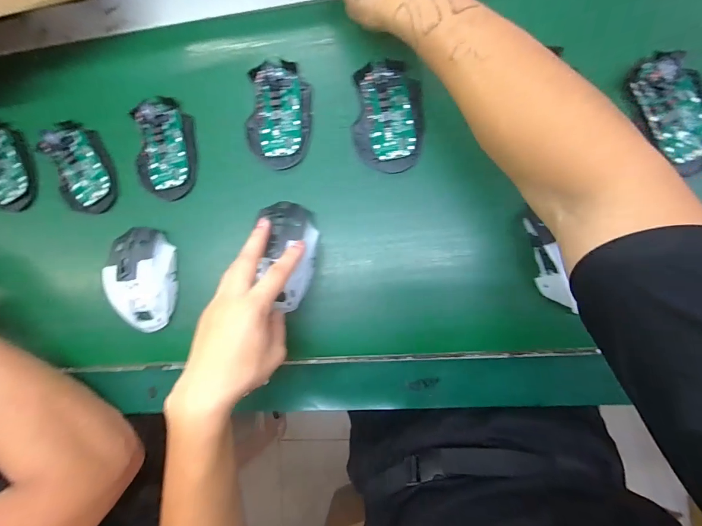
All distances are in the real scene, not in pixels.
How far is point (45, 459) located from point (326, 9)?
541 millimetres

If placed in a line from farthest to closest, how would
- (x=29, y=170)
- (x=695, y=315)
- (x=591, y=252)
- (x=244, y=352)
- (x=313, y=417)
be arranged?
(x=313, y=417) > (x=29, y=170) > (x=244, y=352) > (x=591, y=252) > (x=695, y=315)

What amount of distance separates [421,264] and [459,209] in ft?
0.23

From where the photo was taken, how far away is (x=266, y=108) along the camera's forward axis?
0.39 m

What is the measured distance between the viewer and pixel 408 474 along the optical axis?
35.2 centimetres

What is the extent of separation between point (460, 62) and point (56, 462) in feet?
1.60

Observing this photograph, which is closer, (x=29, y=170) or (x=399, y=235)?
(x=399, y=235)

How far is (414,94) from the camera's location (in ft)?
1.21

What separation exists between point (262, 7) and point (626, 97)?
0.40 metres

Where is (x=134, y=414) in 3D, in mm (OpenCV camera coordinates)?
(-250, 175, 404)

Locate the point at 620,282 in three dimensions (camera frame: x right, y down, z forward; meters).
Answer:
(0.141, 0.010, 0.183)

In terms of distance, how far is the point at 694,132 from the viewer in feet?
1.07

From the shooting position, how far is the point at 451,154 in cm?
36.0

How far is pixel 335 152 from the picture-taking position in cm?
38.6

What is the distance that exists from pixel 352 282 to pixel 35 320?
40.0 centimetres

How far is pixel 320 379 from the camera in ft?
1.26

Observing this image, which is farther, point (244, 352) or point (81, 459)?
point (81, 459)

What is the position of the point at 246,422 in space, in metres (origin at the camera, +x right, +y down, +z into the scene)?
(-0.304, 0.464, 1.017)

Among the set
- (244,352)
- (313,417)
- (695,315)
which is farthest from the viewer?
(313,417)

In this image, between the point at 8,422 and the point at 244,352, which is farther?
the point at 8,422

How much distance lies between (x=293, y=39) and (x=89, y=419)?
1.535ft

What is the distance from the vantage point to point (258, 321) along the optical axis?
0.29 m

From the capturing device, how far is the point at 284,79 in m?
0.38
